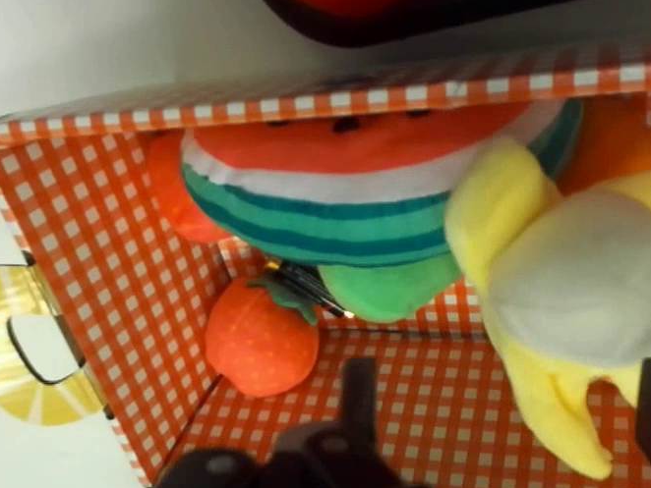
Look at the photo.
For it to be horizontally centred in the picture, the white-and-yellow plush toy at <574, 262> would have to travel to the left.
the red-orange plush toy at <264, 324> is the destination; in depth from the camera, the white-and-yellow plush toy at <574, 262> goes farther
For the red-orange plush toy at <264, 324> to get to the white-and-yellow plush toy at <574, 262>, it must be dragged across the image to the right.
